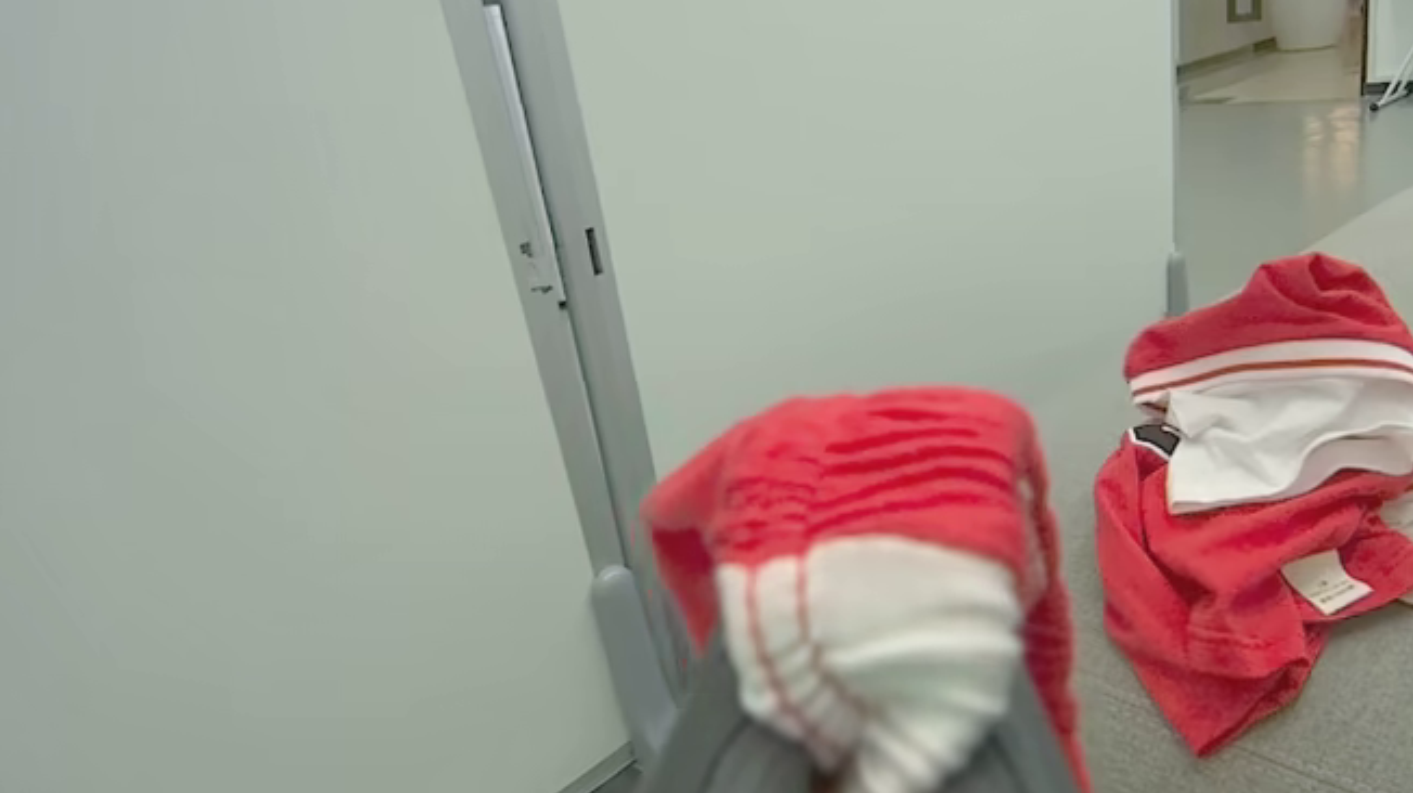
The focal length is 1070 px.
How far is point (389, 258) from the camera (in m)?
0.680
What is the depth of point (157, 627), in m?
0.608
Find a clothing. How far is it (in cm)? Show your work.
Location: (1303, 482)
Edges: (1204, 308), (1341, 620)
Size in the image = √((1341 − 1204)² + (620 − 308)²) = 341 px
True size ≈ 15.4 cm
Distance = focal length × true size ÷ size in the image = 1070 × 15.4 ÷ 341 = 48.3 cm
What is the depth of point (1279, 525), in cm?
45.1
